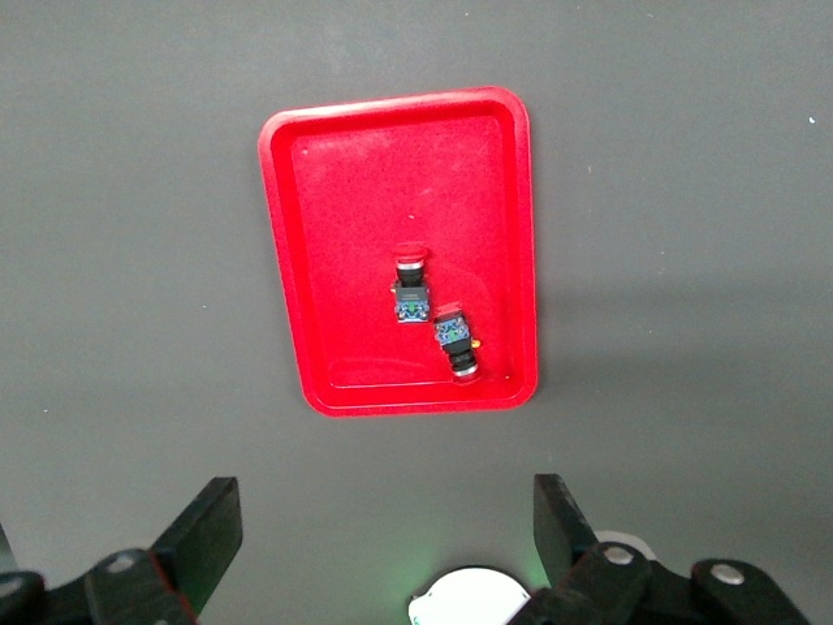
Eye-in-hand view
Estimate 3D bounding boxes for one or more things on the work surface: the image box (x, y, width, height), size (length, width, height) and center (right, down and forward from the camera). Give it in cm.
- red plastic tray: [259, 87, 279, 330], [32.9, 26.6, 2.4], [-1.3, -4.9, 53.9] cm

